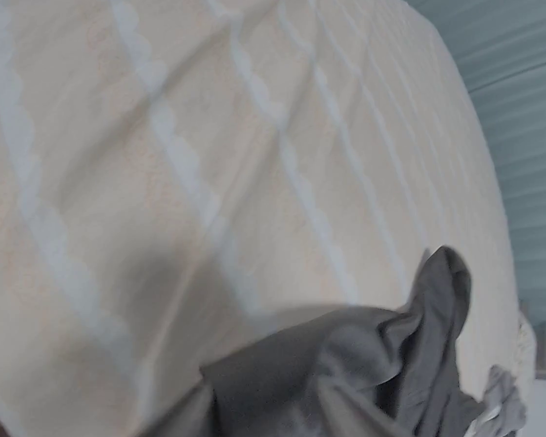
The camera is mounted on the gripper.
**Question:** Camera distance of the surface at column 467, row 128 (millimetres)?
**Answer:** 616

**Question:** Range to the surface at column 58, row 214 (millimetres)?
**Answer:** 91

**Question:** Depth reading at the surface at column 59, row 378 (millimetres)?
**Answer:** 75

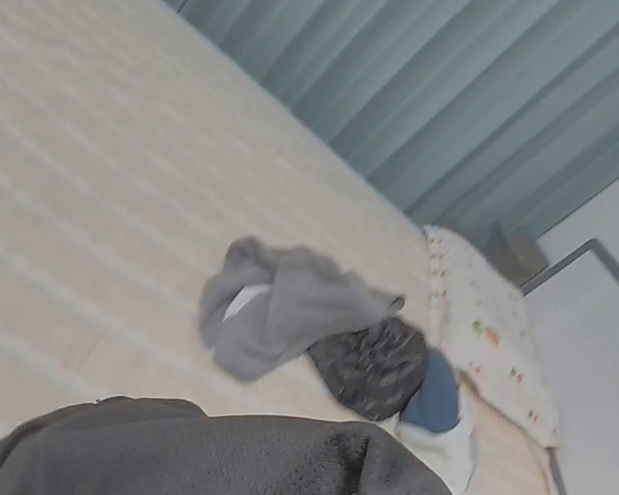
**Question:** Camera distance of the surface at column 569, row 133 (millimetres)?
**Answer:** 1361

**Question:** Range to the surface at column 536, row 110 (millimetres)?
**Answer:** 1350

**Question:** Depth reading at the surface at column 520, row 82 (millimetres)?
**Answer:** 1304

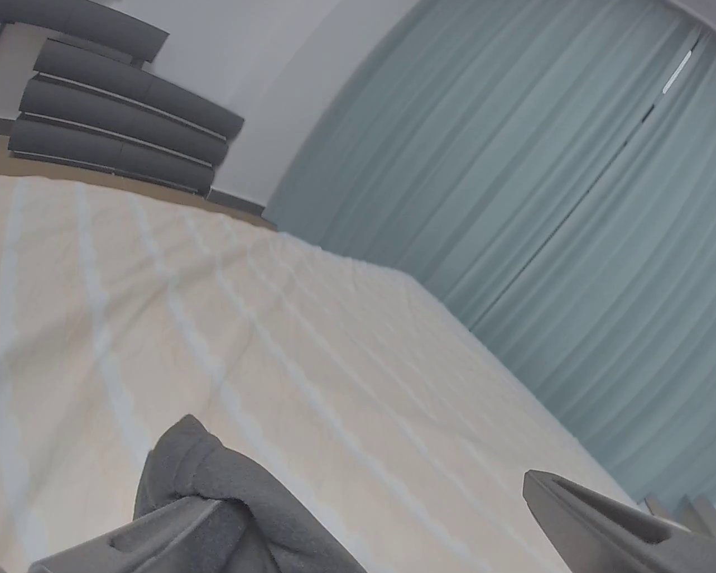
**Question:** Camera distance of the surface at column 248, row 127 (millimetres)?
**Answer:** 1676

**Question:** Range to the surface at column 587, row 329 (millimetres)?
**Answer:** 1008

**Question:** Depth reading at the surface at column 251, row 247 (millimetres)?
**Answer:** 456

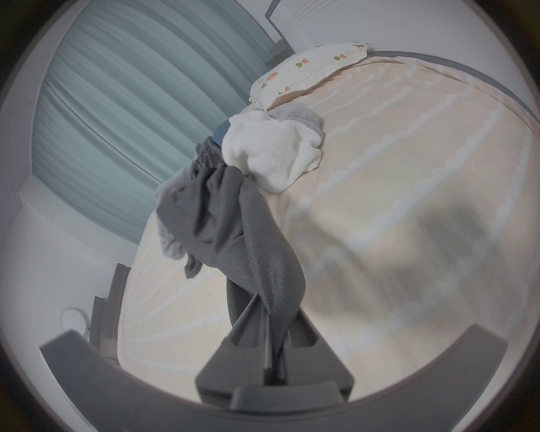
**Question:** Camera distance of the surface at column 353, row 295 (millimetres)?
**Answer:** 100

**Question:** Range to the surface at column 390, row 142 (millimetres)?
**Answer:** 135

**Question:** Depth reading at the surface at column 240, row 242 (millimetres)?
**Answer:** 128

